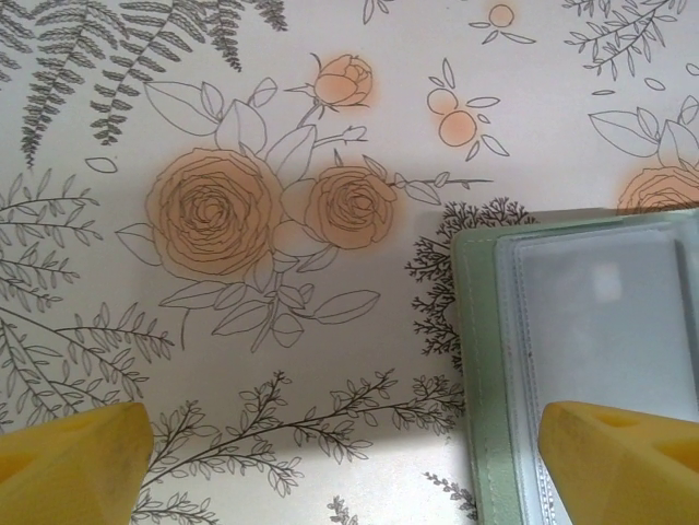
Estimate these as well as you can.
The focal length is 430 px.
Q: What's the z-distance of the sage-green card holder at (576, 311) from the camera?
1: 0.075 m
2: 0.126 m
A: 2: 0.126 m
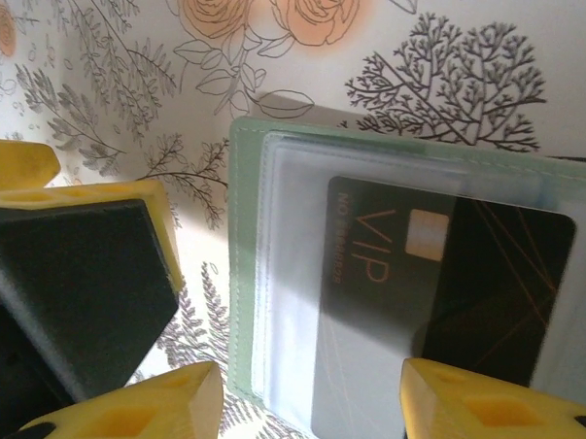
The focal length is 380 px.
Q: What's the z-distance of the card holder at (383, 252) from the camera?
1: 0.146 m
2: 0.096 m
3: 0.063 m
4: 0.223 m
A: 2: 0.096 m
